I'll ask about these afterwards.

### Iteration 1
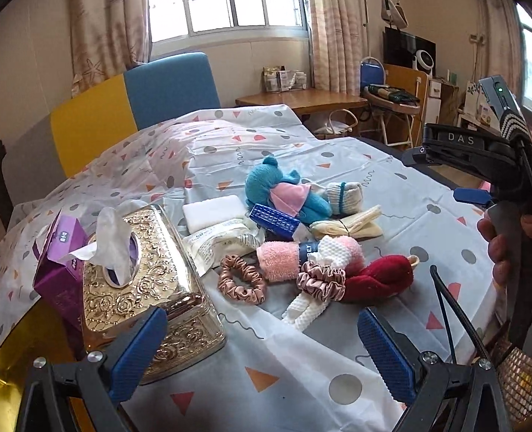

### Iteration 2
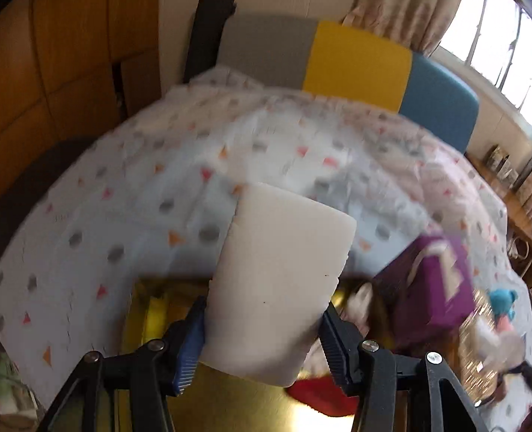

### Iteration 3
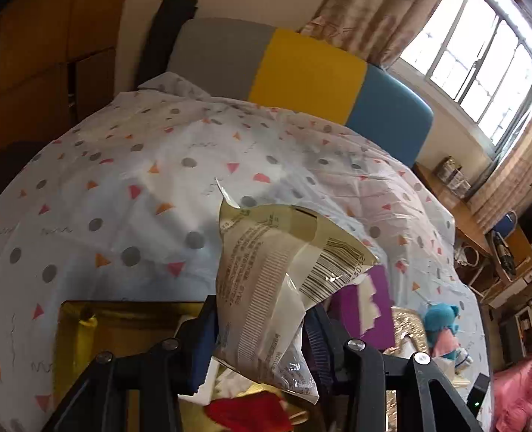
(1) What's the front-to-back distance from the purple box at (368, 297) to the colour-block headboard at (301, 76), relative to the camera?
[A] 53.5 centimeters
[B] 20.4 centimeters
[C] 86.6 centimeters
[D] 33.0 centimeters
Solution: A
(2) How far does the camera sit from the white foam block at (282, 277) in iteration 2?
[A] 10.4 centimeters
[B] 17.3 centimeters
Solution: A
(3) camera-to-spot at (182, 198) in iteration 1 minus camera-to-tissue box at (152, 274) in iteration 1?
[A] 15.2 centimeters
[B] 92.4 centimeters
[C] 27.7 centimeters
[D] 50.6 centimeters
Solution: C
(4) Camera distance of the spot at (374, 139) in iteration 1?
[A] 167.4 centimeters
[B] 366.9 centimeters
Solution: A
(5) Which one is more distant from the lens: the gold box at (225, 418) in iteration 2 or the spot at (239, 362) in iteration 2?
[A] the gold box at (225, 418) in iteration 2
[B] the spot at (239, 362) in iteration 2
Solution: A
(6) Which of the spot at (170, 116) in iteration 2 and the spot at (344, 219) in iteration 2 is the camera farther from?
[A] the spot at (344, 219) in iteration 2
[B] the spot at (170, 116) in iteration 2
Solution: B
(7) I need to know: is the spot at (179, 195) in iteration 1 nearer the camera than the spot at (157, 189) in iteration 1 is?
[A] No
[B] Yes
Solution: B
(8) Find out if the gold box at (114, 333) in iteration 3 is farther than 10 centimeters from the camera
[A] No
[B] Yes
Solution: B
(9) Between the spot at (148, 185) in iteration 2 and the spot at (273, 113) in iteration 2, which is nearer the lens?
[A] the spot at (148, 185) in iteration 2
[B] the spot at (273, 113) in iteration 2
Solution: A
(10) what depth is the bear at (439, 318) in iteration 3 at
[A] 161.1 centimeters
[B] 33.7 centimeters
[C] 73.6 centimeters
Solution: B
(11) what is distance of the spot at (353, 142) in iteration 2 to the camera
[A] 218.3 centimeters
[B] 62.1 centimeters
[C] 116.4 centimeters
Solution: B
